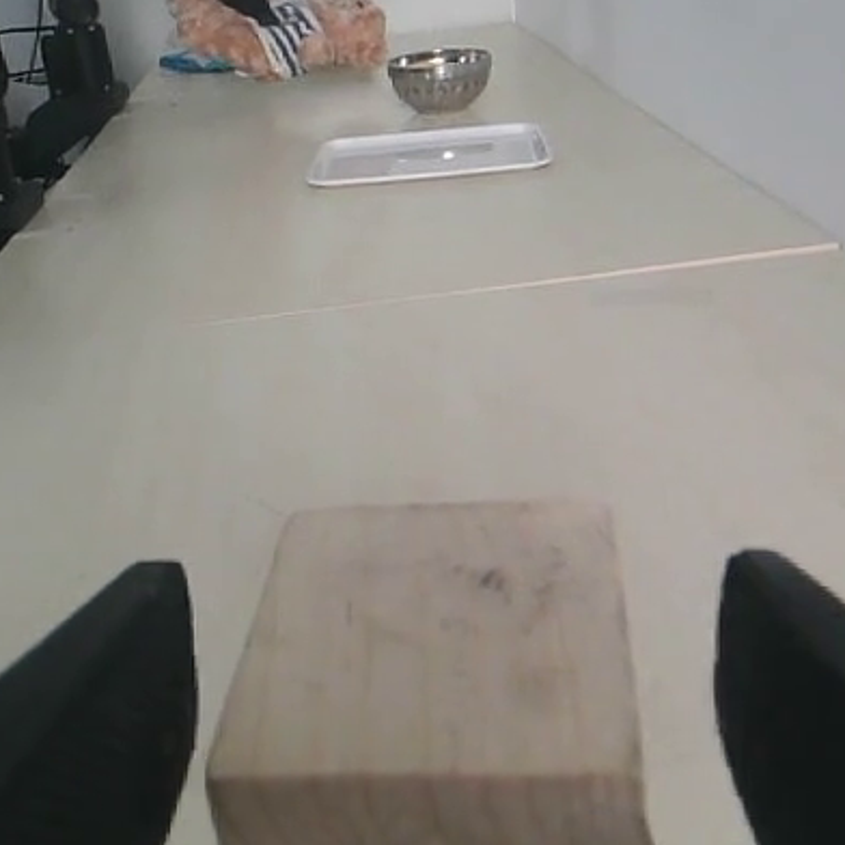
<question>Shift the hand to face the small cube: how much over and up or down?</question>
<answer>Left by 0.2cm and down by 0.1cm</answer>
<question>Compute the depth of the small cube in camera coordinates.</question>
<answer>11.7cm</answer>
